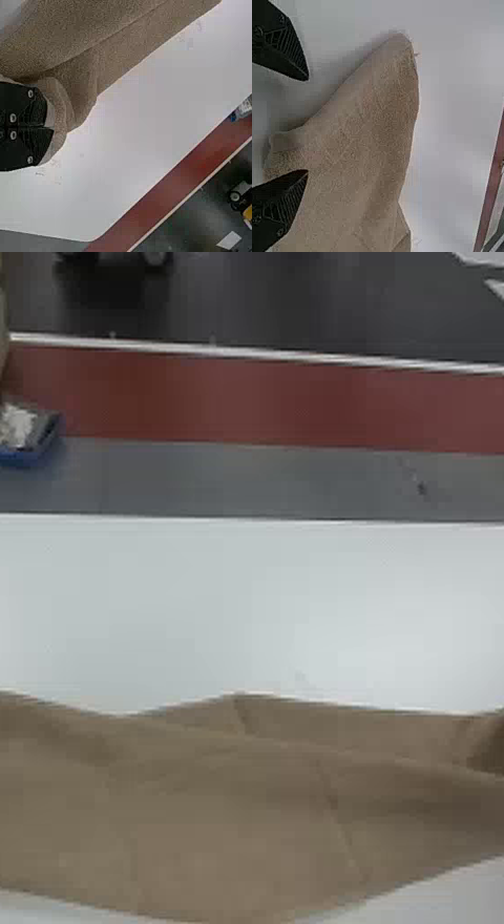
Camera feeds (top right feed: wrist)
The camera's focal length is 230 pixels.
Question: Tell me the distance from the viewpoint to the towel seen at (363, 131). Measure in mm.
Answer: I'd estimate 262 mm.

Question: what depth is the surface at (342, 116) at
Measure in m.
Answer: 0.236 m or so.

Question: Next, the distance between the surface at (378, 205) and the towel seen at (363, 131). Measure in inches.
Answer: Around 4.9 in, point to point.

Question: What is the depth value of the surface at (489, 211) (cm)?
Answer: The depth is 391.7 cm.

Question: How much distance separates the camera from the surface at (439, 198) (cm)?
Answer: 48.3 cm or so.

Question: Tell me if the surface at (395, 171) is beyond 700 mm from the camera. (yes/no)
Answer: no

